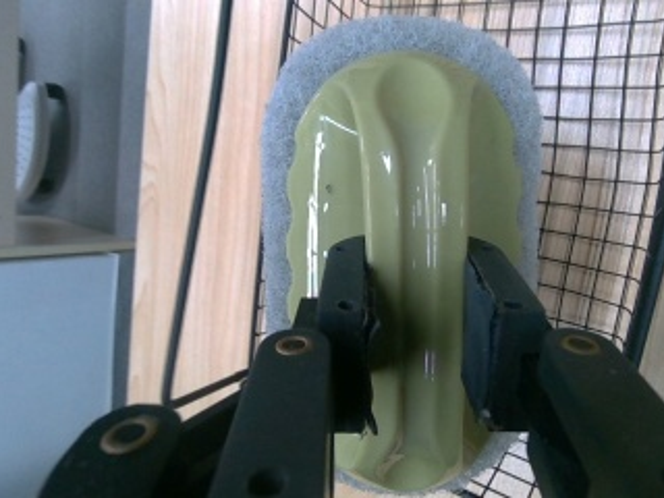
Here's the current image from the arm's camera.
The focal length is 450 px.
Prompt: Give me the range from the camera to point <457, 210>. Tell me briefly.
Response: From the viewpoint of this photo, point <457, 210> is 3.6in away.

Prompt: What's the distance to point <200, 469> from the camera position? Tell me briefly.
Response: The scene depth at point <200, 469> is 2.5in.

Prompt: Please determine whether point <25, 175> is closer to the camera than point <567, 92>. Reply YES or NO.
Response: NO

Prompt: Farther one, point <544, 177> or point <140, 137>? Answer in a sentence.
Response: Of point <544, 177> and point <140, 137>, the more distant from the viewpoint is point <140, 137>.

